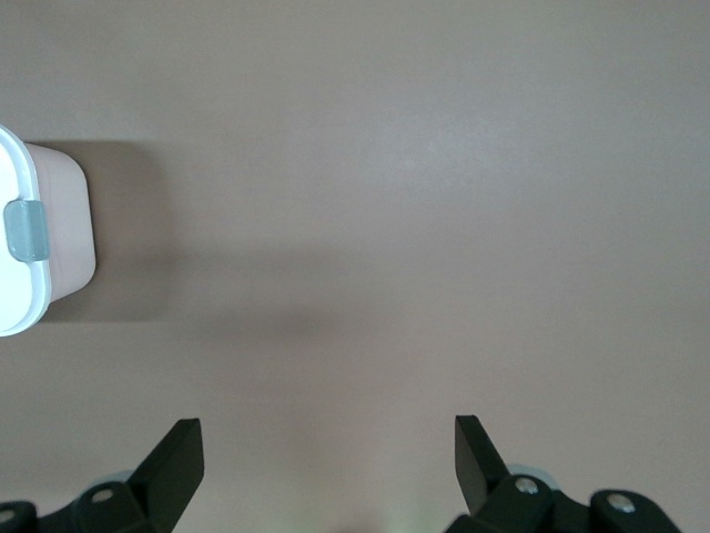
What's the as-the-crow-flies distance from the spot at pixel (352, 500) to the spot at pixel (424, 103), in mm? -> That's roughly 604 millimetres.
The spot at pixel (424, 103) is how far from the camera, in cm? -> 56.9 centimetres or so.
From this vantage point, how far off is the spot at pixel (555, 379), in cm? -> Close to 63.3 centimetres.
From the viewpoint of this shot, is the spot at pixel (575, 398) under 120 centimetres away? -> Yes.
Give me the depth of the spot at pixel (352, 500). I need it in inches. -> The depth is 26.6 inches.
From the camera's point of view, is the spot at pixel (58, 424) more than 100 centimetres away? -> No.
